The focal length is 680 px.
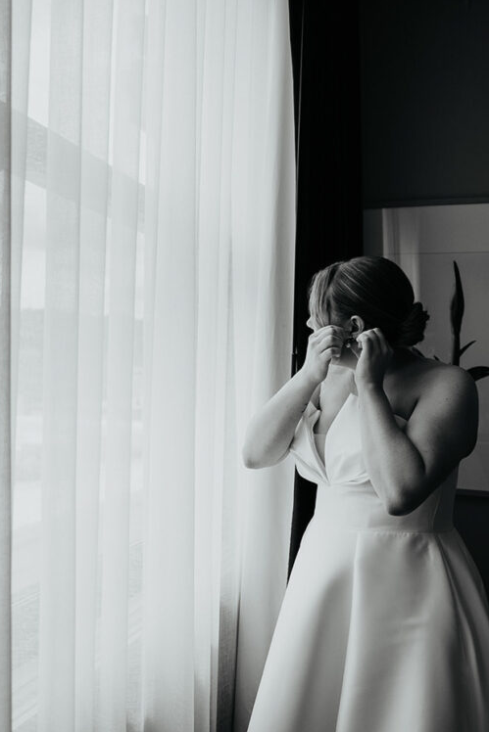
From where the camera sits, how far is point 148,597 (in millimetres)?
1293

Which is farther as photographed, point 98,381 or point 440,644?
point 440,644

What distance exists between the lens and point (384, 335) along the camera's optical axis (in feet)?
4.69

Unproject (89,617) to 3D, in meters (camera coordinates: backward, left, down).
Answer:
(-1.06, 0.25, 0.40)

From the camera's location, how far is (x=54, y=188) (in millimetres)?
981

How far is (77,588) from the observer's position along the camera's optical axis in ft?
3.46

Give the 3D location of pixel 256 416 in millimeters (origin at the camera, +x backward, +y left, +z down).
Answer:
(-1512, -26, 113)

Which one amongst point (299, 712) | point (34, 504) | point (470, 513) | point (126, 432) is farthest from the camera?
point (470, 513)

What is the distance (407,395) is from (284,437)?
0.28 metres

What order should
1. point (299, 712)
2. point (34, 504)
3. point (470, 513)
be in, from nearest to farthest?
point (34, 504), point (299, 712), point (470, 513)

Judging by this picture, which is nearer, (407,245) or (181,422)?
(181,422)

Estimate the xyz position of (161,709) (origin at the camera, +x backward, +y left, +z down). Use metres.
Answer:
(-1.35, 0.17, 0.69)

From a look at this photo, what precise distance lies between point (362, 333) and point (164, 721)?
88 cm

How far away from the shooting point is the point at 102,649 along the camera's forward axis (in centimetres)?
113

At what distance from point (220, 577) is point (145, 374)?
2.36 ft

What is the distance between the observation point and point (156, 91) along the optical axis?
4.18 feet

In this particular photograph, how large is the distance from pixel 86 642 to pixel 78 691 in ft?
0.27

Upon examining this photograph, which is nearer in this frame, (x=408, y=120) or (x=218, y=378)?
(x=218, y=378)

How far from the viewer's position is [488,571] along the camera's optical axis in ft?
9.23

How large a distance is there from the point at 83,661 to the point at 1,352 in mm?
545

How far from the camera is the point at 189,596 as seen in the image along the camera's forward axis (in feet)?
4.52

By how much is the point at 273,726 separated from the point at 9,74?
49.9 inches

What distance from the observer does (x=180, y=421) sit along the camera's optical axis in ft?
4.43
